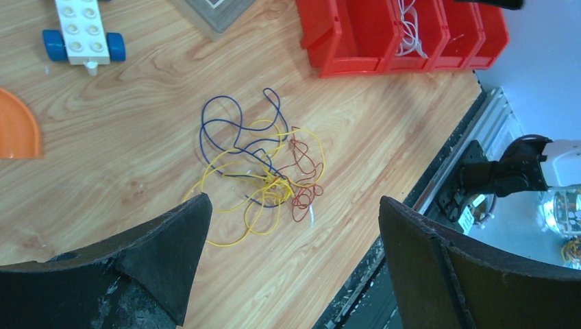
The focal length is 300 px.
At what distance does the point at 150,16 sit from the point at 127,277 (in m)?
0.339

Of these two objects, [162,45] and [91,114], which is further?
[162,45]

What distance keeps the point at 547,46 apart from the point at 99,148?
845 mm

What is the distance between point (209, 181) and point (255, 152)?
69mm

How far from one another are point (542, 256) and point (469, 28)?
1.962 ft

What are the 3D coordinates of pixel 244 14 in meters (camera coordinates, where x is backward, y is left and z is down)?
(-0.387, 0.067, -0.201)

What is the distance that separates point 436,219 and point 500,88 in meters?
0.439

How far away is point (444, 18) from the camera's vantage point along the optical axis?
0.487 m

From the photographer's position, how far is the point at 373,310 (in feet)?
1.442

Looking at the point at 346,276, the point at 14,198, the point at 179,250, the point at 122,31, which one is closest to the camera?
the point at 179,250

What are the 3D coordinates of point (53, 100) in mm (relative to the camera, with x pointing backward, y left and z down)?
(-273, 225, -62)

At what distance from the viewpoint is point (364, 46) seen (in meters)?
0.471

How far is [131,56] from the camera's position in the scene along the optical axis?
1.022 ft

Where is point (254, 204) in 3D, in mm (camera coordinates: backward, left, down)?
(-365, 51, 46)

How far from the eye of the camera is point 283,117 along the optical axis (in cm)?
39.7

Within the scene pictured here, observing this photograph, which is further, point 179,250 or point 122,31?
point 122,31

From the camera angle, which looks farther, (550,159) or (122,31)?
(550,159)

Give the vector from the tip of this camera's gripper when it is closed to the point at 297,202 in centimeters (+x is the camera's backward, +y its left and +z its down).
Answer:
(-24.7, -0.4, 3.0)

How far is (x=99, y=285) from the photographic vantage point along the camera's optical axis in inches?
2.55

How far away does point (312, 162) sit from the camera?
390mm

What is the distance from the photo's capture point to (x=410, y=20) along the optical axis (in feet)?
1.696

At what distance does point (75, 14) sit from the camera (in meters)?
0.264

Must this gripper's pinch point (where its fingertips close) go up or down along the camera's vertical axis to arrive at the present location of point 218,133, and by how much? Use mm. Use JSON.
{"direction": "up", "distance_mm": 57}

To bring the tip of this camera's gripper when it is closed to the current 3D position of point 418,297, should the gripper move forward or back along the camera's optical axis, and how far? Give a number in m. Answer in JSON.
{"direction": "back", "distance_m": 0.048}

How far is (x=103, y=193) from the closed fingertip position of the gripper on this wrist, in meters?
0.230

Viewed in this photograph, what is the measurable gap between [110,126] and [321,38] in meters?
0.272

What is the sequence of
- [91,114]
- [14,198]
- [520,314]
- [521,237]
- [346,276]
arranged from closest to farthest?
[520,314] → [14,198] → [91,114] → [346,276] → [521,237]
